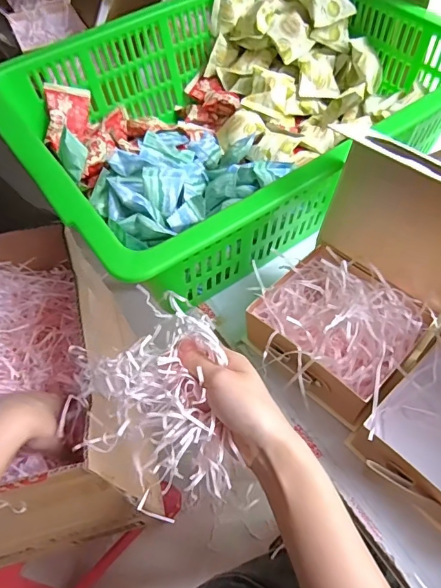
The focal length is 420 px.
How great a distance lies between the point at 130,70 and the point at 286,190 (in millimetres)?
343

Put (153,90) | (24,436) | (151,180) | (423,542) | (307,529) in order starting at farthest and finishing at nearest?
1. (153,90)
2. (151,180)
3. (24,436)
4. (423,542)
5. (307,529)

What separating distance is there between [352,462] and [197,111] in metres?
0.488

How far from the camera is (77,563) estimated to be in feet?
2.965

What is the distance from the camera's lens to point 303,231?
47.7 cm

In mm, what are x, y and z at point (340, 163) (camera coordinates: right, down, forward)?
(105, -113, 374)

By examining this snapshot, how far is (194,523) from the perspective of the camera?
0.930 meters

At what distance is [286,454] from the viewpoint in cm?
28.8

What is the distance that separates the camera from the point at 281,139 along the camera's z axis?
52.1 cm

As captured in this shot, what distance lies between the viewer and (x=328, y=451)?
36.3 cm

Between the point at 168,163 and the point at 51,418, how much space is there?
0.289 metres

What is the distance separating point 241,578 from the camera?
49.8 centimetres

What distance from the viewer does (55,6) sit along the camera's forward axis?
754mm

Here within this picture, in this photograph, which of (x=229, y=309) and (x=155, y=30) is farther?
(x=155, y=30)

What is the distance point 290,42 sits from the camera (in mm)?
566

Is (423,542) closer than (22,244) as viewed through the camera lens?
Yes

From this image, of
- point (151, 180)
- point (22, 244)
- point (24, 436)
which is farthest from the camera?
point (22, 244)

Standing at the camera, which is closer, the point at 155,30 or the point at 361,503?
the point at 361,503

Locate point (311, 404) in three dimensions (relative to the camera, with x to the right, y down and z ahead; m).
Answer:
(0.083, 0.100, 0.376)

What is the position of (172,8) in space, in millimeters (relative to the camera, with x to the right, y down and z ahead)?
(-60, -364, 573)

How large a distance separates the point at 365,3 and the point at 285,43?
116mm

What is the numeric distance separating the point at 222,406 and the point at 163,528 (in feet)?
2.582

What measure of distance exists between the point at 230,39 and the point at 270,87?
0.116 meters
